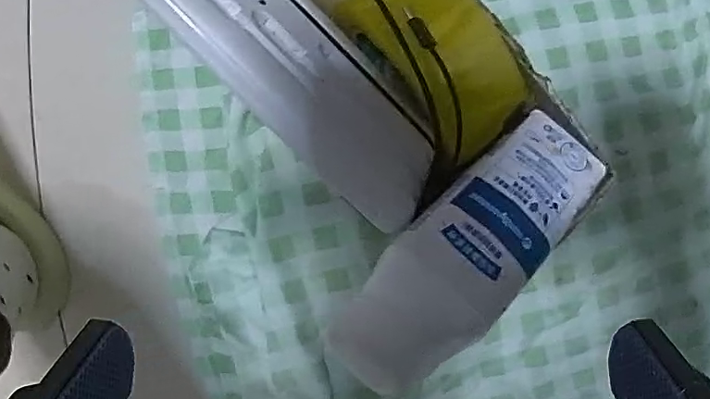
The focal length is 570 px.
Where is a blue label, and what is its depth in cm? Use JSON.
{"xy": [503, 215], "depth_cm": 19.9}
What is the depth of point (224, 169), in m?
0.33
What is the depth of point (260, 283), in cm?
31.9
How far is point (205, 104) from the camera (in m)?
0.33
